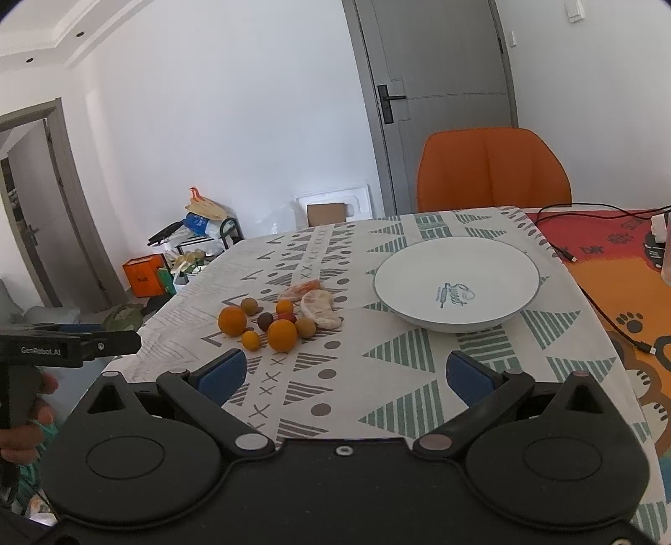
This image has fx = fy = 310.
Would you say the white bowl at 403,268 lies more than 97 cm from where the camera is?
Nope

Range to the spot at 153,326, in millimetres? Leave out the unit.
467

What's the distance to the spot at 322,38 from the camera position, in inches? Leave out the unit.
55.5

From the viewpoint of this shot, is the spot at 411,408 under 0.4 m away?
Yep

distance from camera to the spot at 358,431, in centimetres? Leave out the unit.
24.3

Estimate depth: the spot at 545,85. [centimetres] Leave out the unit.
100.4

